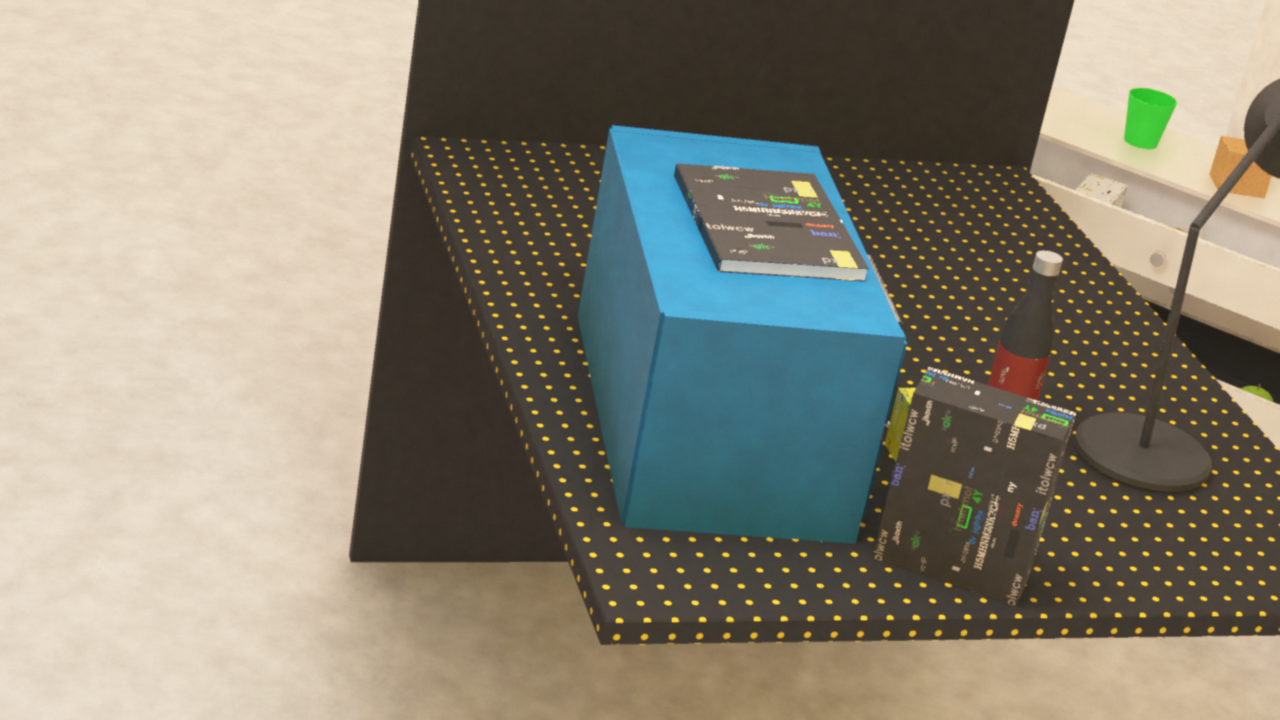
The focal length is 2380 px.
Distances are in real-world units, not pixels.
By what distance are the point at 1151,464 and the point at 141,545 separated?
156.9cm

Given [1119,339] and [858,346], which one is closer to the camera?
[858,346]

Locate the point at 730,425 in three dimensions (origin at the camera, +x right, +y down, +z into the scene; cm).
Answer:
(9.2, 6.7, 243.0)

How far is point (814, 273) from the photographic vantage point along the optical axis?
2493 millimetres

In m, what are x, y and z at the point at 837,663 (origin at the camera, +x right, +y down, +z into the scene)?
(0.297, 0.457, 3.579)

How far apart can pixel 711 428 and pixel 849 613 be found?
0.23 m

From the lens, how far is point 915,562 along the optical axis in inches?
97.73

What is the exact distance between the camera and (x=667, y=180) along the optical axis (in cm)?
265.7

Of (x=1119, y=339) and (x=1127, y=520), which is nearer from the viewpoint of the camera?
(x=1127, y=520)

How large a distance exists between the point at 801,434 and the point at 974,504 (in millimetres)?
190

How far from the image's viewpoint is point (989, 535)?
243.9cm

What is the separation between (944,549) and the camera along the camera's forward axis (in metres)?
2.46

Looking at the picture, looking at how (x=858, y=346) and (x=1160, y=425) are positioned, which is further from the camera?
(x=1160, y=425)

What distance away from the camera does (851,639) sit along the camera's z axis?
2.40 metres

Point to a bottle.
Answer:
(1028,333)

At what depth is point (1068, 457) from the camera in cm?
276.6

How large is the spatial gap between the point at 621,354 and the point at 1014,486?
17.65 inches

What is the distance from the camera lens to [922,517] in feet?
8.06
